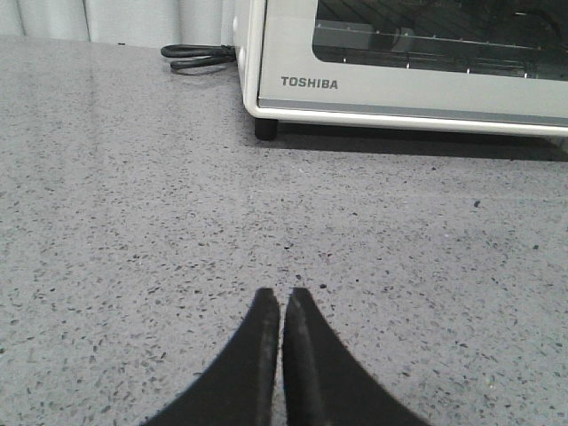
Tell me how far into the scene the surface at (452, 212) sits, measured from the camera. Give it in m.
Roughly 0.276 m.
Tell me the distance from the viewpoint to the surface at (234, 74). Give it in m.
0.485 m, roughly.
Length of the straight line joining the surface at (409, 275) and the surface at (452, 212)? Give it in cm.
Approximately 7.6 cm.
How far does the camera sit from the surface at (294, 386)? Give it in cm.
Its depth is about 8.5 cm.
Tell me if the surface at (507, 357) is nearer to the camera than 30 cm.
Yes.
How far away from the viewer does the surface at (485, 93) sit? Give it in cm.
That's 32.5 cm.
